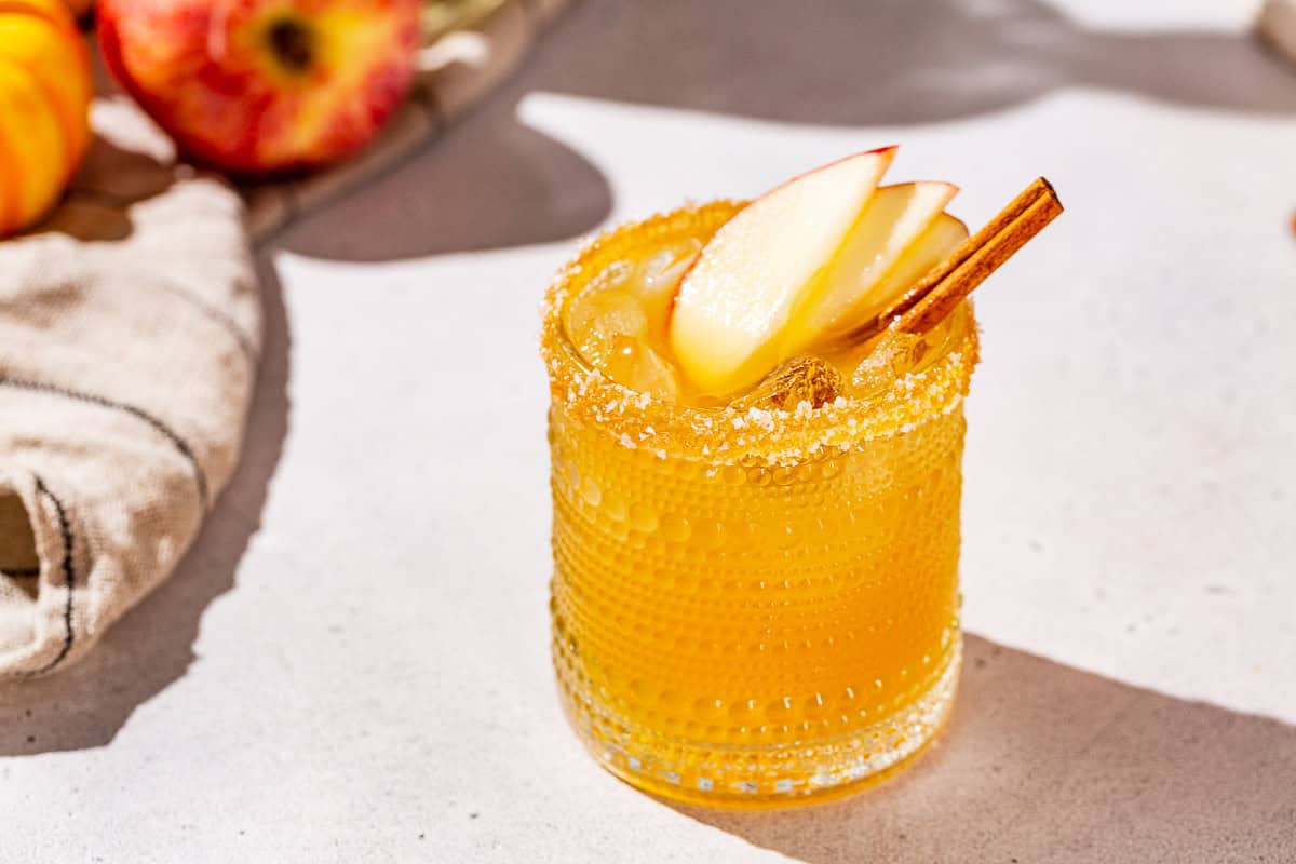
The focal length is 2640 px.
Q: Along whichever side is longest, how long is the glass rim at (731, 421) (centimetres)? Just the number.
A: 7.8
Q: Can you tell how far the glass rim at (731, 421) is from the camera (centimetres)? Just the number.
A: 48.8
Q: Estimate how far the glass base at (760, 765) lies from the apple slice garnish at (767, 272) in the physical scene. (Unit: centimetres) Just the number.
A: 10.0
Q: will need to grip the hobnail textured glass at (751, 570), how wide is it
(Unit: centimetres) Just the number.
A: 8.3
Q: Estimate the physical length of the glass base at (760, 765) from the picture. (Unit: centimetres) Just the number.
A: 6.9
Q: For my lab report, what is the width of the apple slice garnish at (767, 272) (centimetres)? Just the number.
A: 2.3
